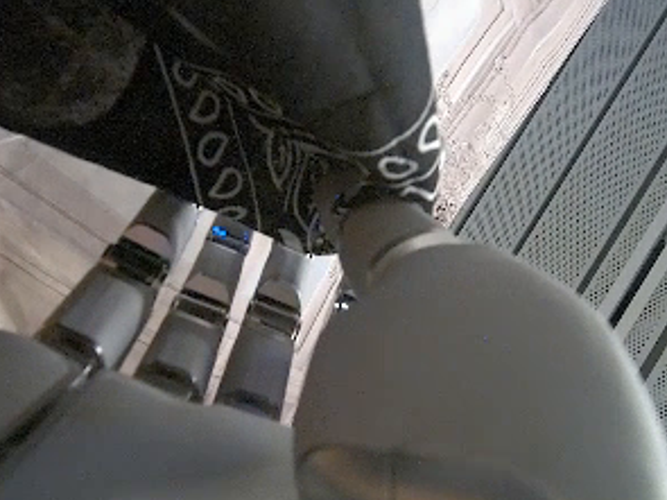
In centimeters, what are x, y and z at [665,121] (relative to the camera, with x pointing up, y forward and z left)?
(29.2, 134.2, -82.6)

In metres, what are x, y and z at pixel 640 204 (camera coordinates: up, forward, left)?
(0.095, 1.272, -0.734)

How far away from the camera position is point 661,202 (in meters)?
1.25

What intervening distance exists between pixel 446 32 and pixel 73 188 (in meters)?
0.36

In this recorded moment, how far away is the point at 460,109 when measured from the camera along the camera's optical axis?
581 millimetres

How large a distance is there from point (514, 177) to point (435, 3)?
1123 millimetres

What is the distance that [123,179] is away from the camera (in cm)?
36.0

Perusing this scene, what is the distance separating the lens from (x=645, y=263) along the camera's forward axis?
3.944 ft

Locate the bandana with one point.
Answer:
[182, 1]

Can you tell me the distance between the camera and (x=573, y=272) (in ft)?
4.21

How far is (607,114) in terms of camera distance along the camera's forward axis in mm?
1441

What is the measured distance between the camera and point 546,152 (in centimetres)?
149.3

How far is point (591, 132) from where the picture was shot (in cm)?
144.4
